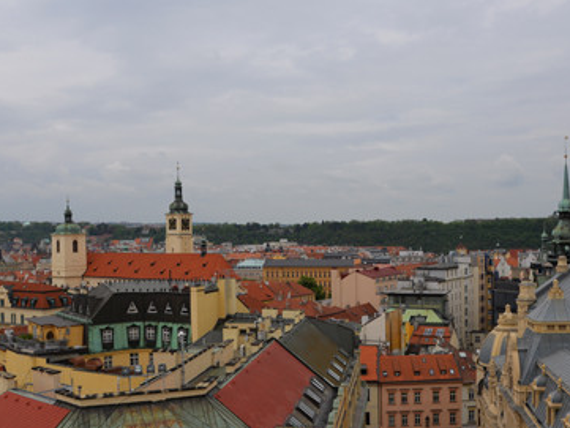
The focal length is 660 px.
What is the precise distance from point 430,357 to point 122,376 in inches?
1392

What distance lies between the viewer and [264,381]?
35.0 metres

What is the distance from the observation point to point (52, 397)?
30872mm

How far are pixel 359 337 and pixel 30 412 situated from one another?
4503cm

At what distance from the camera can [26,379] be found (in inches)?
1549

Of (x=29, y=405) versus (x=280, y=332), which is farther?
(x=280, y=332)

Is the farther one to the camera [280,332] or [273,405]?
[280,332]

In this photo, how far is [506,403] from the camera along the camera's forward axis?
1376 inches

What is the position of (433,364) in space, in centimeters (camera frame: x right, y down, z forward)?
(1411, 1427, 6227)

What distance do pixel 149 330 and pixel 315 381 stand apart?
3506cm

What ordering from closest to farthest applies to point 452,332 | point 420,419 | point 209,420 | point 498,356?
1. point 209,420
2. point 498,356
3. point 420,419
4. point 452,332

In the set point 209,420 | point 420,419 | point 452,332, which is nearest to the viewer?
point 209,420

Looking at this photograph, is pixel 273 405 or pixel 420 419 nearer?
pixel 273 405

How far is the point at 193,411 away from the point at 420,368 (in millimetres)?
37736

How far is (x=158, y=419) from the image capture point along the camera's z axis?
2736 centimetres

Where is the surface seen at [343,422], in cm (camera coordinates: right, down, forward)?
(346, 1230, 3888)

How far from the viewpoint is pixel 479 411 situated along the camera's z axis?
45535mm

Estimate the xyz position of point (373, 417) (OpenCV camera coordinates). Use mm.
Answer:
(8241, 18964, 61214)

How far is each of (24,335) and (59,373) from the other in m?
49.4

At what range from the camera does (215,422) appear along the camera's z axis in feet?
91.8

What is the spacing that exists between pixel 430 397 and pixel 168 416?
39296mm

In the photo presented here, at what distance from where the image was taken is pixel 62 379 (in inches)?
1474

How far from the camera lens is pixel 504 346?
42.0 meters
